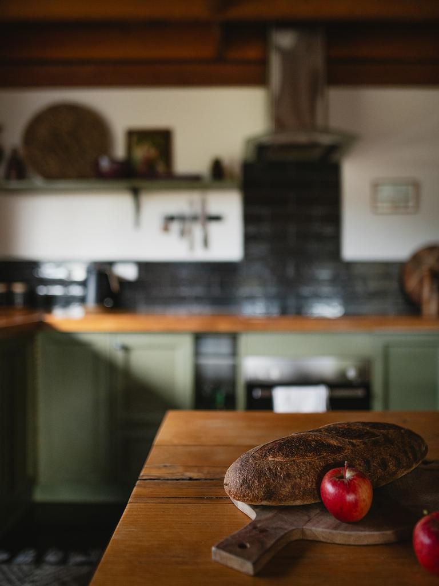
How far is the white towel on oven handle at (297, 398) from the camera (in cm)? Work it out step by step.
Opposite edges: (272, 400), (328, 398)
Real span: about 29.5 cm
Apparent span = sqrt((328 - 272)^2 + (400 - 398)^2) = 56 px
Focal length: about 490 px
Distance = focal length * real span / apparent span = 490 * 29.5 / 56 = 258.1 cm
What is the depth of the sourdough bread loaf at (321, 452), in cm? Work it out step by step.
Opposite edges: (223, 489), (422, 438)
Real span: about 31.2 cm
Apparent span = sqrt((422 - 223)^2 + (489 - 438)^2) = 205 px
Distance = focal length * real span / apparent span = 490 * 31.2 / 205 = 74.6 cm
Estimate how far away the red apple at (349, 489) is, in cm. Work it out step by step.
Opposite edges: (346, 462), (346, 522)
Real span: about 8.1 cm
Apparent span = 522 - 462 = 60 px
Distance = focal length * real span / apparent span = 490 * 8.1 / 60 = 66.2 cm
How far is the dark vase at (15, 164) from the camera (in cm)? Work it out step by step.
Opposite edges: (15, 147), (15, 180)
Real span: about 22.2 cm
Apparent span = 180 - 147 = 33 px
Distance = focal length * real span / apparent span = 490 * 22.2 / 33 = 329.6 cm
